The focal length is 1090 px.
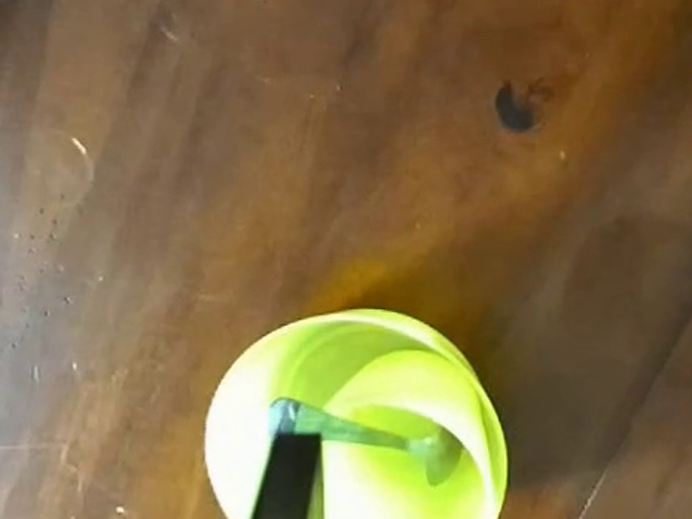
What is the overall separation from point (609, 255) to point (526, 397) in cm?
7.1

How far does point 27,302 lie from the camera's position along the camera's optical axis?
1.599 ft

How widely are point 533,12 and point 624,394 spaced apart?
0.519 ft

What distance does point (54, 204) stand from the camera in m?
0.473

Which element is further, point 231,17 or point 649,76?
point 231,17

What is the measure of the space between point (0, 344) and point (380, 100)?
20.5 centimetres

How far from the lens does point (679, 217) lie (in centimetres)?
42.1

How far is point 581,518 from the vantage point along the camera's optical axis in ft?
1.520

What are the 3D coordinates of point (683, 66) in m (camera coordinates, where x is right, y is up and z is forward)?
(0.126, 0.072, 0.406)

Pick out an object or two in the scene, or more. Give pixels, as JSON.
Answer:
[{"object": "spoon", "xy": [350, 427]}]

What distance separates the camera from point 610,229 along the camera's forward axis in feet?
1.403

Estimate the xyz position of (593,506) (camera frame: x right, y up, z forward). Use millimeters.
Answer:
(107, -107, 461)

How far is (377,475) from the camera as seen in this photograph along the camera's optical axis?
41.4 centimetres

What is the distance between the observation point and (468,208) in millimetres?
437

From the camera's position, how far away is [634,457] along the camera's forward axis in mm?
451

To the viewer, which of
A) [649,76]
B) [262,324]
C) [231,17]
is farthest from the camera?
[262,324]

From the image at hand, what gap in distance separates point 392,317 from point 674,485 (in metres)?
0.144

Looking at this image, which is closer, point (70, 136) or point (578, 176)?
point (578, 176)
